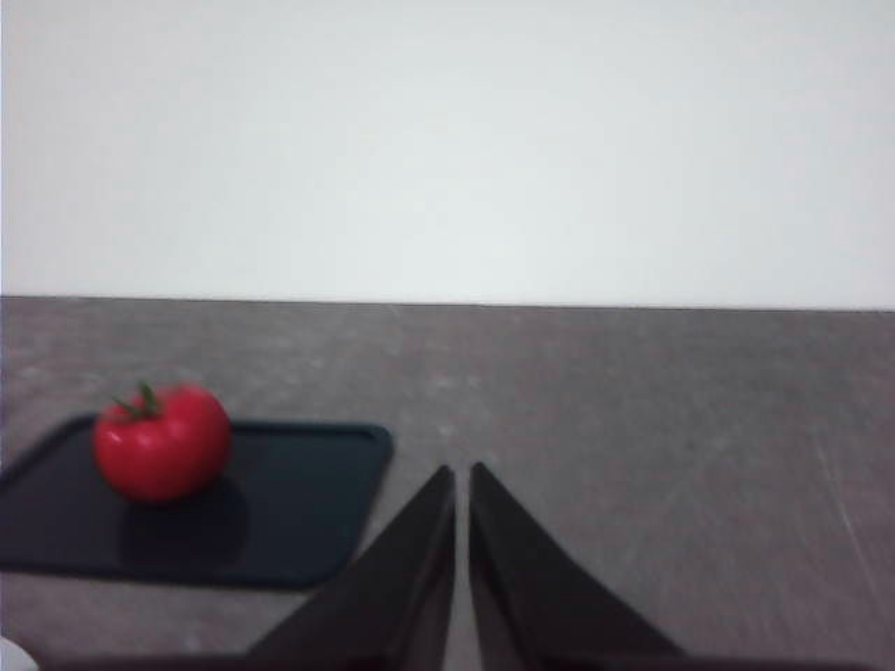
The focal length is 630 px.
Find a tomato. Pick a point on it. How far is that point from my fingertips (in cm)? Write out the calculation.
Where the fingertips would meet: pixel (463, 485), depth ≈ 12.3 cm
Tomato: pixel (160, 442), depth ≈ 38.8 cm
Forward = object depth - fingertip depth = 38.8 - 12.3 = 26.5 cm
Right of the fingertips ≈ -18.4 cm
Down from the fingertips ≈ 3.7 cm
Straight-line distance = √(forward² + right² + down²) = √(26.5² + (-18.4)² + 3.7²) = 32.5 cm
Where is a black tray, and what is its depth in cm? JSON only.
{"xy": [280, 510], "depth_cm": 41.0}
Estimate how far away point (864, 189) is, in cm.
65.9
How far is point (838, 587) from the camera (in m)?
0.350
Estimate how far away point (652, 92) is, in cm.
64.0
